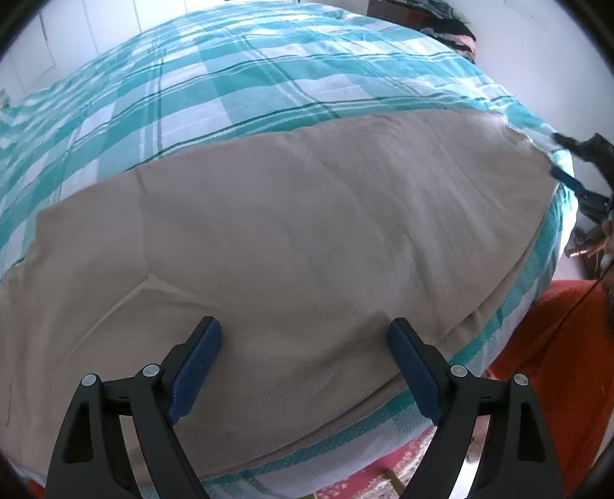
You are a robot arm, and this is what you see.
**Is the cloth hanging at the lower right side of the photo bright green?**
No, the cloth at the lower right is orange-red.

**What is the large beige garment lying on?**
It is lying on a bed with a checked cover.

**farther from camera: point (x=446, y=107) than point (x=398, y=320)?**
Yes.

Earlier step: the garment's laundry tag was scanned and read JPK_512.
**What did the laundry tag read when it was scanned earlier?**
JPK_512

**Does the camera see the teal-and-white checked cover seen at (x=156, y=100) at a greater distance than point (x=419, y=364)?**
Yes.

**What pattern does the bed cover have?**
It has a teal and white checked pattern with thin dark lines.

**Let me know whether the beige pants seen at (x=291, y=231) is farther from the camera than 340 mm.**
No.

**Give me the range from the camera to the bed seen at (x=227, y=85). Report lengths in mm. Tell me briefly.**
Relative to the camera, the bed seen at (x=227, y=85) sits at a depth of 262 mm.

